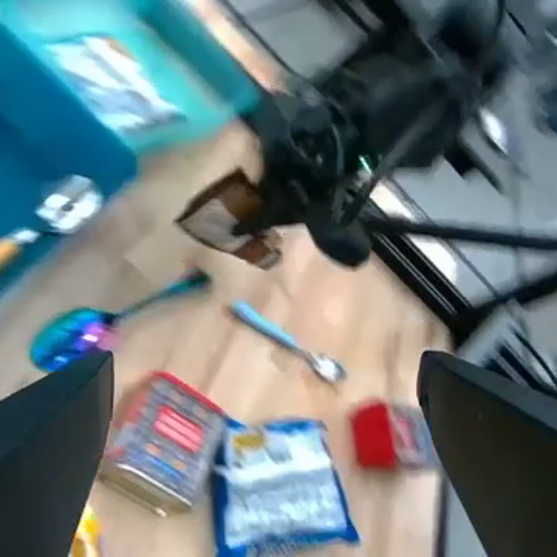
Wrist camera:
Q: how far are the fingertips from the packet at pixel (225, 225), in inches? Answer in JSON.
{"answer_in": 14.3}

